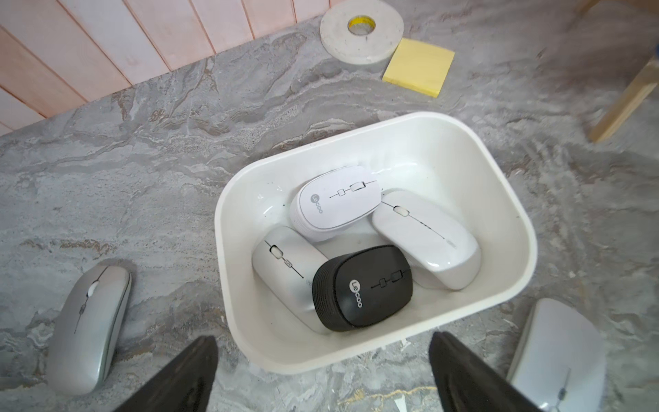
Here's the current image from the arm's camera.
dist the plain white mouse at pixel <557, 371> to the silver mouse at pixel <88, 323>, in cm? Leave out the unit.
40.9
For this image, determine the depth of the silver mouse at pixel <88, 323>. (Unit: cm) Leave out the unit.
21.4
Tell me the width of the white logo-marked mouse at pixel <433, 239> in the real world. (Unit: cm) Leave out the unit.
5.7
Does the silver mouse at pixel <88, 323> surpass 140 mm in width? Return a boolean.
false
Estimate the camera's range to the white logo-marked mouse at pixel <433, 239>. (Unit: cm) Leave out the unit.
21.2
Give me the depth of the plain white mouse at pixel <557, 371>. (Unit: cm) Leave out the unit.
18.5
